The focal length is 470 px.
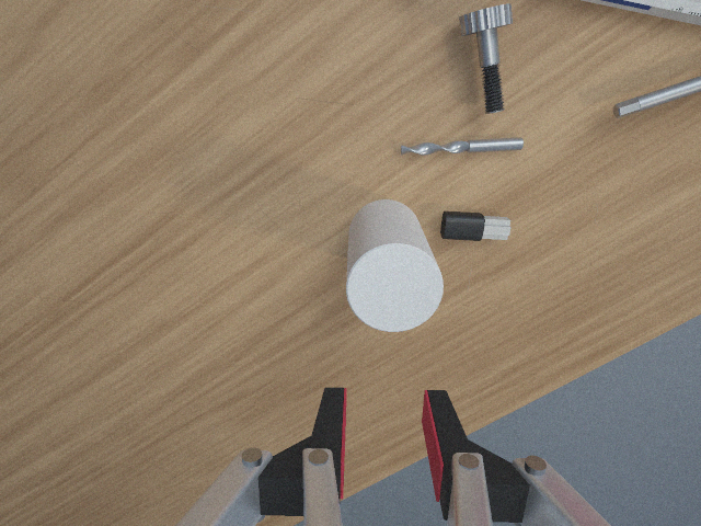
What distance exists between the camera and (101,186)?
0.270m

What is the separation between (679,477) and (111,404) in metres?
1.470

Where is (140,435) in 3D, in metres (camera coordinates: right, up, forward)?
(-0.148, -0.122, 0.334)

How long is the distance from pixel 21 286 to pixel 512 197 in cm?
30.1

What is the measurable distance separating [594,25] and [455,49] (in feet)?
0.228

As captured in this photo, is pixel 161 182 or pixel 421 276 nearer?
pixel 421 276

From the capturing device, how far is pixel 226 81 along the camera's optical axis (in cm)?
24.9

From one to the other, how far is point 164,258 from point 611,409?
4.040ft

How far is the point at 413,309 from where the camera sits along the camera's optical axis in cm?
20.7

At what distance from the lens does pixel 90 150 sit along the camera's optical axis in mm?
263

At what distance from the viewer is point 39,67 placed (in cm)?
24.7

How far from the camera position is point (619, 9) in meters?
0.234

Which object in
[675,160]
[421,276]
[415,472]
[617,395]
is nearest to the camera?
[421,276]

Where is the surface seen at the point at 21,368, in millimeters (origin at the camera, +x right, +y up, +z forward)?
(-219, -70, 315)

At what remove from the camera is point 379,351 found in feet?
1.005

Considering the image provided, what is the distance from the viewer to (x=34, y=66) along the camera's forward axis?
24.7 cm

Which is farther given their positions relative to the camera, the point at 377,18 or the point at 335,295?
the point at 335,295
